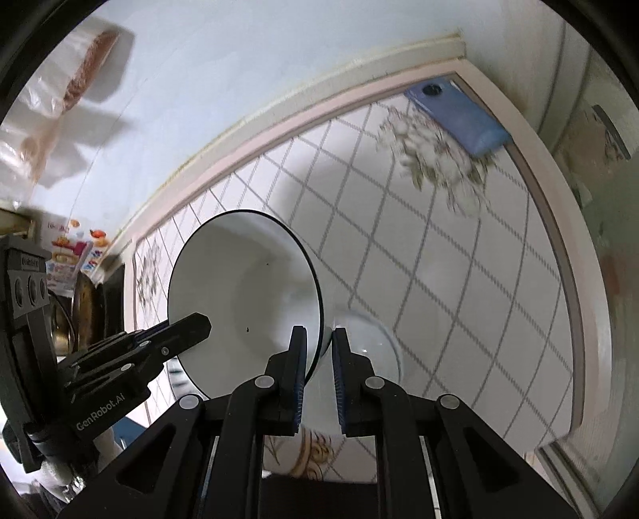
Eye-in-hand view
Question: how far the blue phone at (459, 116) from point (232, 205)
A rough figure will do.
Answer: 37 centimeters

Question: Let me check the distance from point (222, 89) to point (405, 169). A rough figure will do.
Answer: 30 centimeters

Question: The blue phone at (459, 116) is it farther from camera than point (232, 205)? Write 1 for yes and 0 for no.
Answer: 0

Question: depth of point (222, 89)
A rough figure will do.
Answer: 28 centimeters

